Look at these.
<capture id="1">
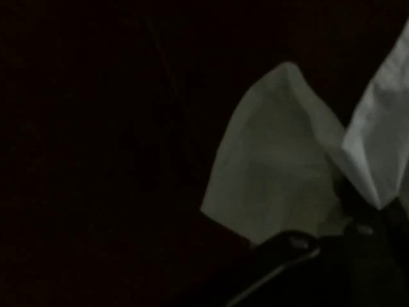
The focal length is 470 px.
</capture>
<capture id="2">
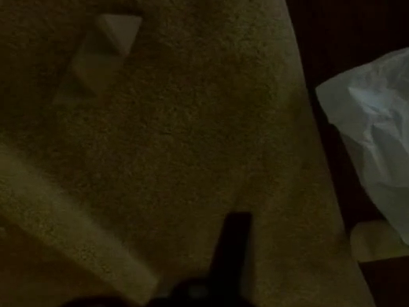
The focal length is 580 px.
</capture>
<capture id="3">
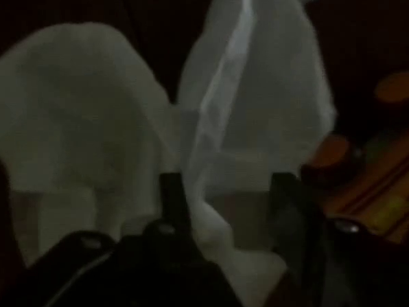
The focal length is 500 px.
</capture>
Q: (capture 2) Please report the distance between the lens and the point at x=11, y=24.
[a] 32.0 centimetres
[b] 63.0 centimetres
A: a
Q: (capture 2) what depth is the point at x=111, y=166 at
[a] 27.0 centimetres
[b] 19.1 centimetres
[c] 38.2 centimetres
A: c
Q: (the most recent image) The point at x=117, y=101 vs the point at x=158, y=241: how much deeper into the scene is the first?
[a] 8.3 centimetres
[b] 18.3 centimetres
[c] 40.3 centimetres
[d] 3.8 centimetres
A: d
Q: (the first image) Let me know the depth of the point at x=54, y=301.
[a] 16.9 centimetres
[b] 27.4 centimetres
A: a
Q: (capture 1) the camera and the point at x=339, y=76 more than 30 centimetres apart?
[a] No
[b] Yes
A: a
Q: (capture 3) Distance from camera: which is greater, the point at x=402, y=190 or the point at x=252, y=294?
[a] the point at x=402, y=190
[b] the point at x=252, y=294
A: a
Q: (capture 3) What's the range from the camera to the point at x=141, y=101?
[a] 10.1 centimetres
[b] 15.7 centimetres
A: b
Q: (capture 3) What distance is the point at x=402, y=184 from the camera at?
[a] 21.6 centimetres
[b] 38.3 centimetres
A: a
